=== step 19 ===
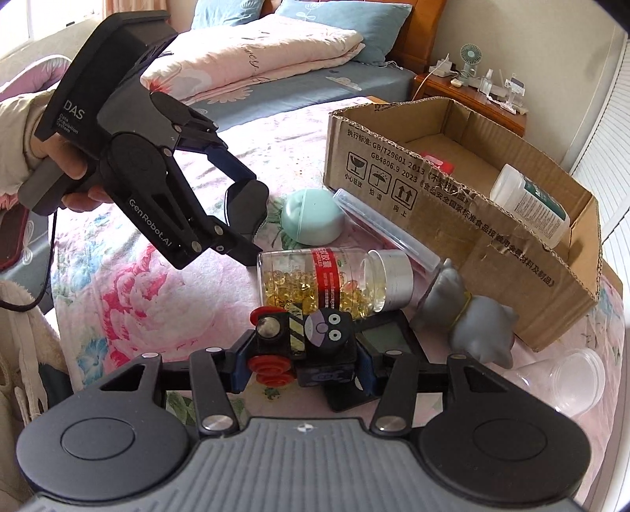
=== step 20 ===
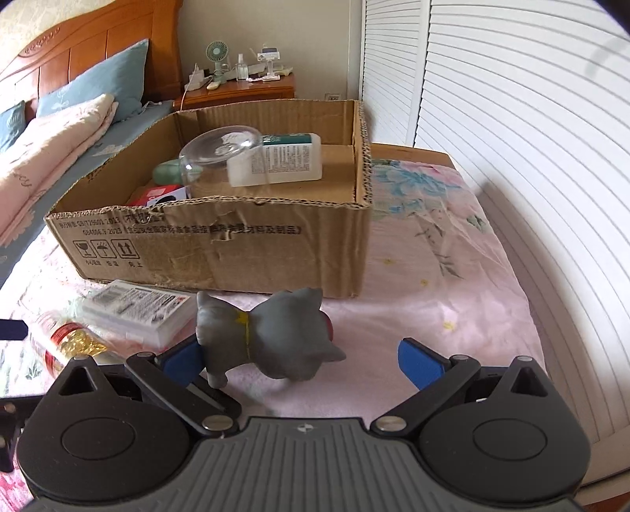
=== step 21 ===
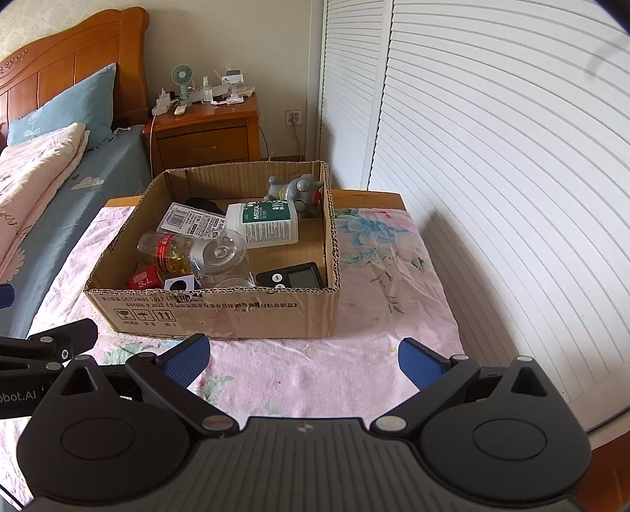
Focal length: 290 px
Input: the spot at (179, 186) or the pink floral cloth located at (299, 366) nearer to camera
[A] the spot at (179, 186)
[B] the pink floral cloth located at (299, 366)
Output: [B] the pink floral cloth located at (299, 366)
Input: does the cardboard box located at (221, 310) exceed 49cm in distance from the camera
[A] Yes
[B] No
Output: [B] No
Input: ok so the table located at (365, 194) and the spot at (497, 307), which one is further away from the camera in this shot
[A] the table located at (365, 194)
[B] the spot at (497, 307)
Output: [A] the table located at (365, 194)
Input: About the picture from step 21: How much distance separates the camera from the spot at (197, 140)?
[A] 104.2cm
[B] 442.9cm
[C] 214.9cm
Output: [A] 104.2cm
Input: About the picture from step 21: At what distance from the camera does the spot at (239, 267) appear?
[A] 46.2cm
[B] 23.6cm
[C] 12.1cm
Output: [B] 23.6cm
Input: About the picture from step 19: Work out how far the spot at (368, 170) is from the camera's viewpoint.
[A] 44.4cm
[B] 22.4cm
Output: [B] 22.4cm
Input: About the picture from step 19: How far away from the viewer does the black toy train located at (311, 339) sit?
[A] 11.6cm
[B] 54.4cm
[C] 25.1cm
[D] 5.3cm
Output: [A] 11.6cm
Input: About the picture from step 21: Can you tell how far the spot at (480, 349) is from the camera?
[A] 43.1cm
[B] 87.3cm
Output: [A] 43.1cm
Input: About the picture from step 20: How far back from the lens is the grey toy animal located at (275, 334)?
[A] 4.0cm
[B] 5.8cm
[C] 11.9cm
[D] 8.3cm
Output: [C] 11.9cm
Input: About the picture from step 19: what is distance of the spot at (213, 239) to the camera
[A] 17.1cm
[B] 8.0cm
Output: [A] 17.1cm
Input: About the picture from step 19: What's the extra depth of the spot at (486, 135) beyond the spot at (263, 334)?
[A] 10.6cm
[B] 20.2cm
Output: [B] 20.2cm
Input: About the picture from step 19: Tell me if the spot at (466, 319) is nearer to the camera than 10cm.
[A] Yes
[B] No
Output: [B] No
